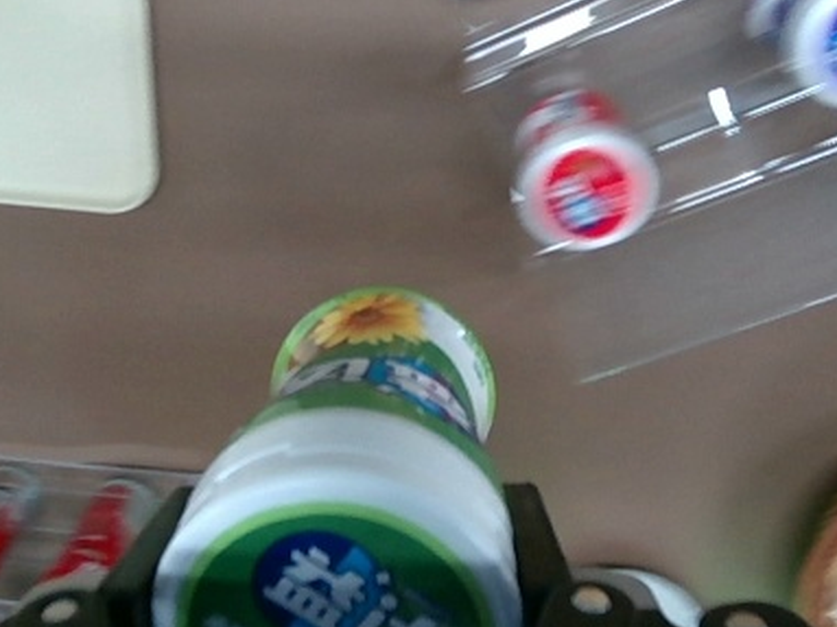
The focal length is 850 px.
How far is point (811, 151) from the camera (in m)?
0.528
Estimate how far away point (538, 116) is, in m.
0.433
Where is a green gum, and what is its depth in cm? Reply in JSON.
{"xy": [346, 577], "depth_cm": 11.7}
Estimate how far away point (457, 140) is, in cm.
54.7
